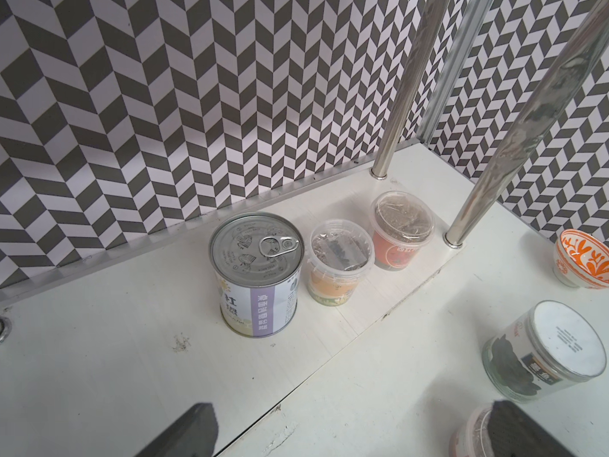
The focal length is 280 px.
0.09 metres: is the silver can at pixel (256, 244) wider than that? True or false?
false
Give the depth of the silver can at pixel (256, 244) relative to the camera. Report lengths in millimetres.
235 millimetres
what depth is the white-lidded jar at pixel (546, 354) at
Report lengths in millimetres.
304 millimetres
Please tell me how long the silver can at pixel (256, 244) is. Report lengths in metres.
0.106 metres
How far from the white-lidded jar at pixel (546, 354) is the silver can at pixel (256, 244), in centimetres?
31.3 centimetres
